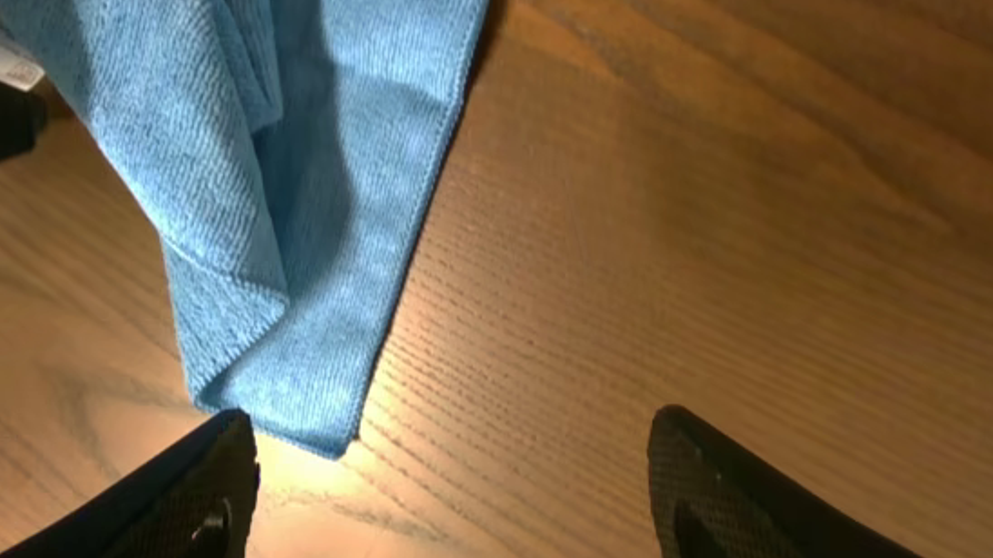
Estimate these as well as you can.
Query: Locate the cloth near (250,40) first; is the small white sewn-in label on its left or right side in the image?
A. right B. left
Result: B. left
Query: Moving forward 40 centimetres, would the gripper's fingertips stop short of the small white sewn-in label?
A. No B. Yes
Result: A. No
